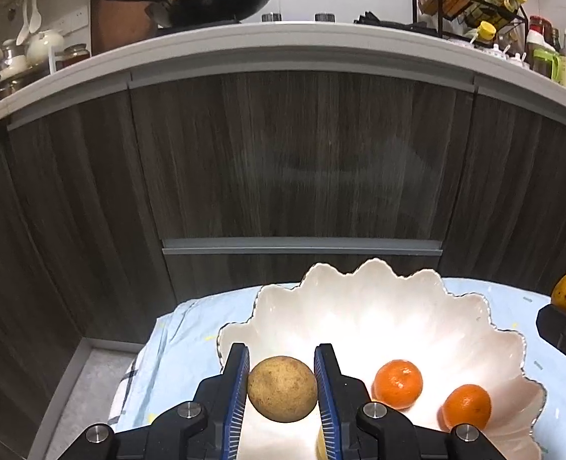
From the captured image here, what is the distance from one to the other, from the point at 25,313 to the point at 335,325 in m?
0.745

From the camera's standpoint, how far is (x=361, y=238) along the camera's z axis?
1.921 feet

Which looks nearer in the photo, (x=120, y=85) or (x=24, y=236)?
(x=120, y=85)

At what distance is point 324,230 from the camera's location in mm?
580

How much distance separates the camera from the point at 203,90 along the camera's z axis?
455mm

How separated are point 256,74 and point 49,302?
2.501 feet

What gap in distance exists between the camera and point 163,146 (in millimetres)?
502

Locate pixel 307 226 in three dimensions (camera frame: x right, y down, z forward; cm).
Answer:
(4.5, -0.7, 57.7)

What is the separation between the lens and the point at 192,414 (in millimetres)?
65

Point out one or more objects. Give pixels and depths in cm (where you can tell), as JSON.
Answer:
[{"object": "small round brown fruit", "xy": [281, 389], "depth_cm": 9.2}, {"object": "bottle rack", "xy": [468, 2]}]

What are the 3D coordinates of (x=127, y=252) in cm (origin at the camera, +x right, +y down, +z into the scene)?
(-34.0, 4.0, 61.7)

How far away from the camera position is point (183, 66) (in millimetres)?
433

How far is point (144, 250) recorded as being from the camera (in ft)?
2.013

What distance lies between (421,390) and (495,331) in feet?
0.324

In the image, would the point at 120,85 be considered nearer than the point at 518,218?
Yes

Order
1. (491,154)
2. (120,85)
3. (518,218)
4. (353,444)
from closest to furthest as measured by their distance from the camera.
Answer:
(353,444) < (120,85) < (491,154) < (518,218)

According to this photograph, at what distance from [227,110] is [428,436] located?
49.7cm

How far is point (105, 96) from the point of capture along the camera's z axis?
0.449 meters
